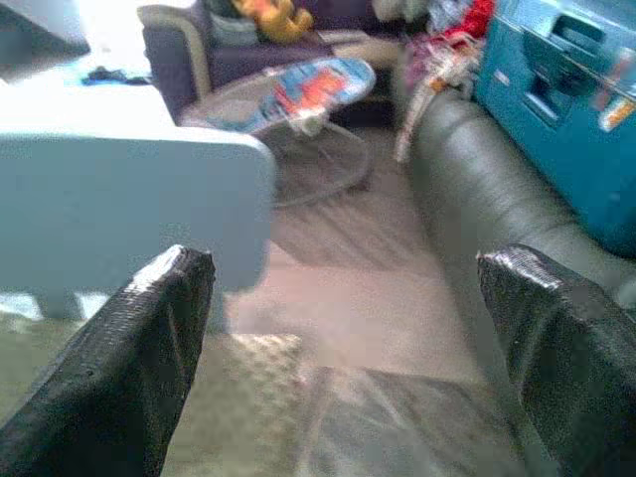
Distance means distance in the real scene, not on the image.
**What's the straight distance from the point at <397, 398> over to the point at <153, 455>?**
Close to 0.881 metres.

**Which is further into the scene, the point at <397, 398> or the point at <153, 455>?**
The point at <397, 398> is further away.

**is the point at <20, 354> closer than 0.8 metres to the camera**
Yes

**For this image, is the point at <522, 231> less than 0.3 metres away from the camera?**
No

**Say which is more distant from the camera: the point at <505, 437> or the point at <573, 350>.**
Farther: the point at <505, 437>

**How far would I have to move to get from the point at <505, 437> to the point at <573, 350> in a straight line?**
Straight line: 0.915 metres.

